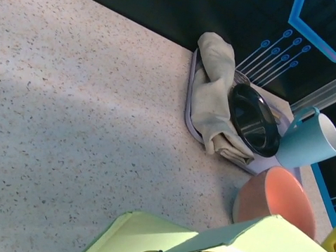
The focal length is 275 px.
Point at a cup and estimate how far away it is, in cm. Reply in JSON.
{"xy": [310, 140], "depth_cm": 49.2}
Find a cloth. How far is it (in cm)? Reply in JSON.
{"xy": [215, 87], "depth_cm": 41.4}
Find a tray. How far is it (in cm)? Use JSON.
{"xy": [189, 104], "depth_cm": 41.8}
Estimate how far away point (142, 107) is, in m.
0.372
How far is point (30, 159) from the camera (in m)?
0.253
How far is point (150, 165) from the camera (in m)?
0.341
